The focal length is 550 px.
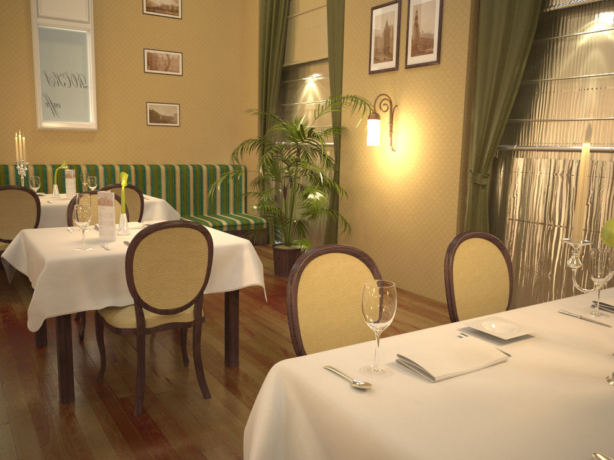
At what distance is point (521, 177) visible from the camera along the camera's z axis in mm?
4244

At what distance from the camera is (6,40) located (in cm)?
606

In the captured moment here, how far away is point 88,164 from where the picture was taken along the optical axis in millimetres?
6705

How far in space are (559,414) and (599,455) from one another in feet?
0.58

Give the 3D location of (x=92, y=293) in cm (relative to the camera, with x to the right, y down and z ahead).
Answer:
(-106, 31, 271)

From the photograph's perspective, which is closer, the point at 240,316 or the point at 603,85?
the point at 603,85

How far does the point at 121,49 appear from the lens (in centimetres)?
673

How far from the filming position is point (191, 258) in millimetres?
2709

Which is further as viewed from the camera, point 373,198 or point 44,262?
point 373,198

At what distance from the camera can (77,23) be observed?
637cm

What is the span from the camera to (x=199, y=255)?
8.95 feet

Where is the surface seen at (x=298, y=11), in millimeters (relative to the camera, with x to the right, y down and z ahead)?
(-100, -2613, 6590)

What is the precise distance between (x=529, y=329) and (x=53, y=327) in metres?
3.35

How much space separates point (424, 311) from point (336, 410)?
3406 millimetres

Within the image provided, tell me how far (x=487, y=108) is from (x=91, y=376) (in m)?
3.35

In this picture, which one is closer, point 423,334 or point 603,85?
point 423,334

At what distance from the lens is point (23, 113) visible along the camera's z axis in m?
6.25

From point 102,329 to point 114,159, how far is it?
14.3ft

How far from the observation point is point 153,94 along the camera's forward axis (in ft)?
23.0

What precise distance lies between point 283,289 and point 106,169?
3017mm

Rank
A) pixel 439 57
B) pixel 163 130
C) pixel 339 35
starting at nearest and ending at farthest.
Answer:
pixel 439 57 → pixel 339 35 → pixel 163 130

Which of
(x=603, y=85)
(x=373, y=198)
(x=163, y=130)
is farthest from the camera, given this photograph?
(x=163, y=130)

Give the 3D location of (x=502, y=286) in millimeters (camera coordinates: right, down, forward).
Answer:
(883, 256, 2492)
